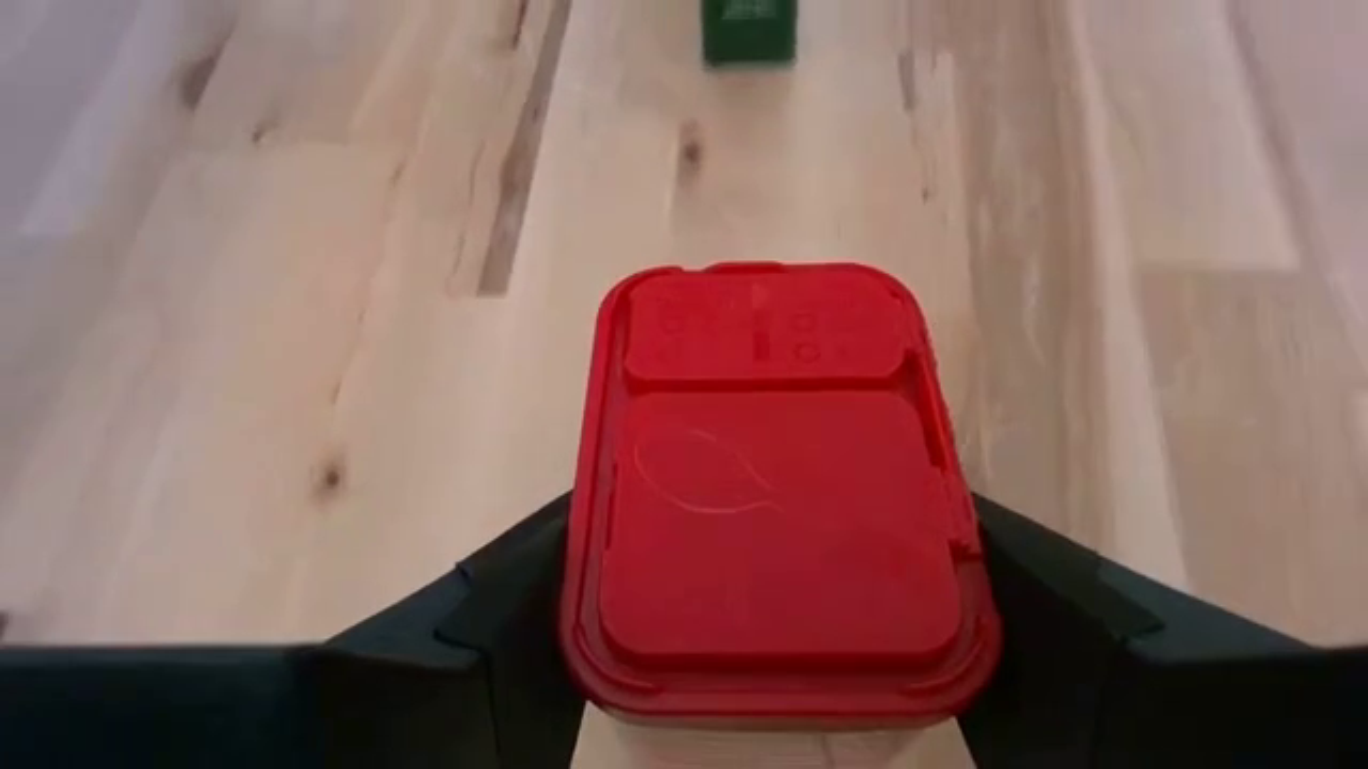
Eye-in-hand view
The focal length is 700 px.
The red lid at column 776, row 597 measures 4.7 cm across.
